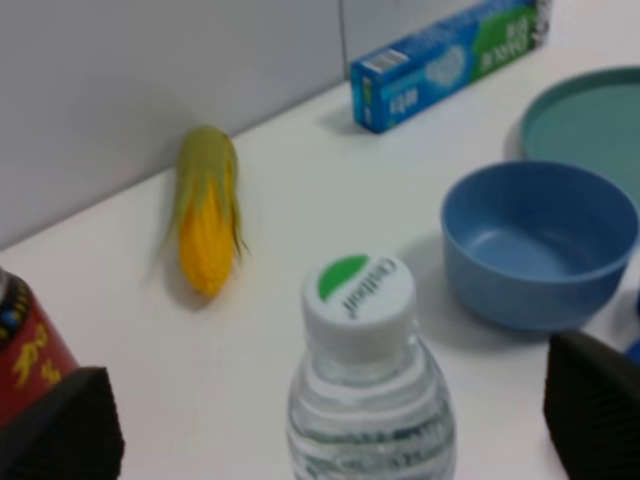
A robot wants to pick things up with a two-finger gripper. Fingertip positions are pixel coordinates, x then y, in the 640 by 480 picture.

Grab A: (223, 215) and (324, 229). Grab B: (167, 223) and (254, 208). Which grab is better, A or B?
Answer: B

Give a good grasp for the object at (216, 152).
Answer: [[166, 221], [254, 205]]

